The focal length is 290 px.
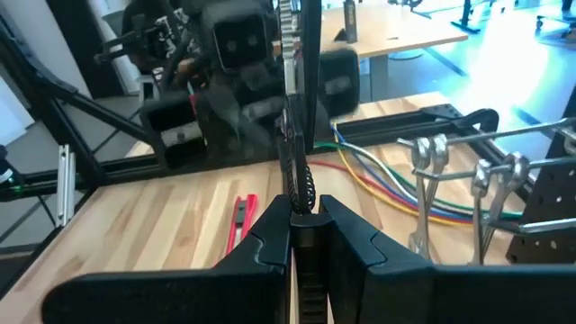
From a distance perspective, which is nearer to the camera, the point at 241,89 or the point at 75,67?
the point at 241,89

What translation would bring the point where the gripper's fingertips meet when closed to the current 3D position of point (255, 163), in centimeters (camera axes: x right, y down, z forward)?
(-7.2, -1.4, 47.1)

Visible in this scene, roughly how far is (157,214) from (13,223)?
94.28 inches

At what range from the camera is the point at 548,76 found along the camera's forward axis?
2.411m

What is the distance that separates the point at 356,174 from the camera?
0.488 meters

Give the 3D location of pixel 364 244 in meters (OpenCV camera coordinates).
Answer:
(0.018, 0.020, 0.069)

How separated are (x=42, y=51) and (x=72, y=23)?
0.477 m

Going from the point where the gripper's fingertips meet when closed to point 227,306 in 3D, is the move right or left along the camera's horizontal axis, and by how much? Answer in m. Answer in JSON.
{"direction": "left", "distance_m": 0.018}

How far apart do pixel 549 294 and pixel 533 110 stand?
2.683 meters

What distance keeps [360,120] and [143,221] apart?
0.447 m

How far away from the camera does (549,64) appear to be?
8.444 ft

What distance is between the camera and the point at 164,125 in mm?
223

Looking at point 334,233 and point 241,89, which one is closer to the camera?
point 334,233

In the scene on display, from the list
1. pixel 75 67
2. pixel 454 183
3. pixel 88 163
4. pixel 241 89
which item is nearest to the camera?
pixel 241 89

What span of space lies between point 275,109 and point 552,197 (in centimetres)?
23.0

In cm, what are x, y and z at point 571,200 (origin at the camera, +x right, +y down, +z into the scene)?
(20.9, 2.9, 21.2)

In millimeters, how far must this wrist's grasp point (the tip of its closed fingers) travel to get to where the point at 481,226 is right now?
156

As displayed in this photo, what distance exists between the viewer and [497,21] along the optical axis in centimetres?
376.1

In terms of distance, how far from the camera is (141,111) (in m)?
0.212

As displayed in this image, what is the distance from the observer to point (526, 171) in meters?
0.168

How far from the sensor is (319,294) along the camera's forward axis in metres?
0.091

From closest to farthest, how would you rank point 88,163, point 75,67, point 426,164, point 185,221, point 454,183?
point 426,164 → point 454,183 → point 185,221 → point 88,163 → point 75,67

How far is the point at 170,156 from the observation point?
23.4 cm

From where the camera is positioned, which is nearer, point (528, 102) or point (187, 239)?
point (187, 239)

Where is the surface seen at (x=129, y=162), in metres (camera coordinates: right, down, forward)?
(-0.341, 0.003, 0.633)

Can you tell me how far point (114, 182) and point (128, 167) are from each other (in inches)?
1.55

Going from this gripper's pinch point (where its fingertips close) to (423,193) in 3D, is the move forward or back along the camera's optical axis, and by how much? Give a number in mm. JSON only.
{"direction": "forward", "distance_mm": 121}
